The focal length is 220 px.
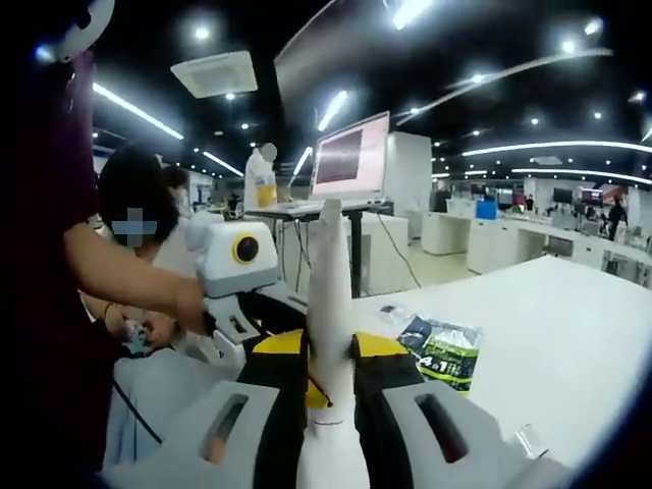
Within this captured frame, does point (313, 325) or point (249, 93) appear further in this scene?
point (249, 93)

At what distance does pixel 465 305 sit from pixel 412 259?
3003 mm

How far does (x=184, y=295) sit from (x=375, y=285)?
6.355ft

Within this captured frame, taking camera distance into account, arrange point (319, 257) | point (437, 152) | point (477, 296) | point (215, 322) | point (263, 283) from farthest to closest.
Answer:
point (437, 152)
point (477, 296)
point (263, 283)
point (215, 322)
point (319, 257)

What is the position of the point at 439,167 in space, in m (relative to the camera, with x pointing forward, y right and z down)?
(4.859, 2.819, -1.861)

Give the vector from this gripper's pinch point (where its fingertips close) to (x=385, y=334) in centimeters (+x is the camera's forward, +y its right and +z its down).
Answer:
(15.5, 6.8, 8.2)

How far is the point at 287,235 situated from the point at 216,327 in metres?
1.578

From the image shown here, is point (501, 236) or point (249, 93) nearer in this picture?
point (501, 236)

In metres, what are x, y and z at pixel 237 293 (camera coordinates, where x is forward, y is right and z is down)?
(0.177, -0.083, 0.049)

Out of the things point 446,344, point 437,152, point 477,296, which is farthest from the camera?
point 437,152

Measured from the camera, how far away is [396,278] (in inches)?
79.99

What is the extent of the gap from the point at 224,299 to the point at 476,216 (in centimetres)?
313.9

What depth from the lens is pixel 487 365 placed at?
0.586 feet

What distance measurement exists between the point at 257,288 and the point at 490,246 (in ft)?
9.223

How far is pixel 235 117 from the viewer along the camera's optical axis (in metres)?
3.467

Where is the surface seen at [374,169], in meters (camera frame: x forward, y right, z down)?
(0.520, 0.111, -0.177)

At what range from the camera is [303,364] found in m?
0.081

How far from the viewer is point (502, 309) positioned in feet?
0.979

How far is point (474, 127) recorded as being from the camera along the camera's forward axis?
11.401 feet

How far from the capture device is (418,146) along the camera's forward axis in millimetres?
4260

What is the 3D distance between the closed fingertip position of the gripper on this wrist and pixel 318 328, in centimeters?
3.5

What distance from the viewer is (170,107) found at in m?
2.457

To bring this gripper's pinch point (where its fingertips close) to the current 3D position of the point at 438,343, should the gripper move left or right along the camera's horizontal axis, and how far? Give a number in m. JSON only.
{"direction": "right", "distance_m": 0.134}

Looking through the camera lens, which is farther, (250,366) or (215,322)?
(215,322)

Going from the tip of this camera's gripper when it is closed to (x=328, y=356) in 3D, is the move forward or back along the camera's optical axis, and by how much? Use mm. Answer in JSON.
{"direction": "back", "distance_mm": 31}

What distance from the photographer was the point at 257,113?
11.225ft

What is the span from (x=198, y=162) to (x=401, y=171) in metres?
4.892
